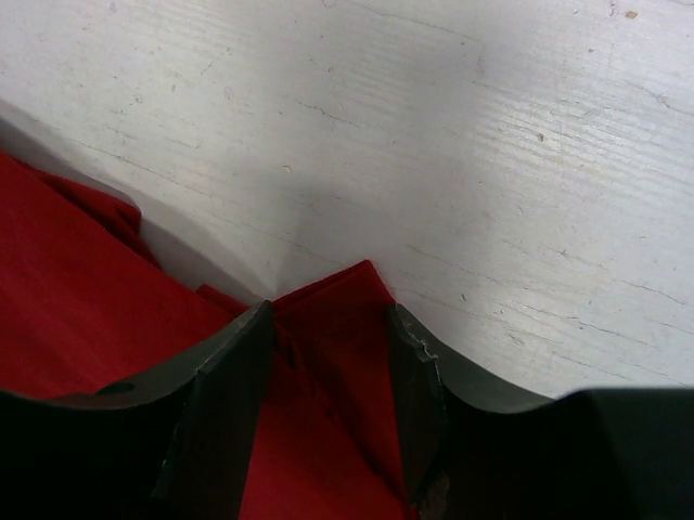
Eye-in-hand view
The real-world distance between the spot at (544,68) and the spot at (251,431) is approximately 0.13 meters.
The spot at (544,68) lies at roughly 0.11 meters from the camera.
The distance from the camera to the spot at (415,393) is 0.10 meters.
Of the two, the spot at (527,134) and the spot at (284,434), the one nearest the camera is the spot at (527,134).
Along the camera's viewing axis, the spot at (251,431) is 0.12 meters out.
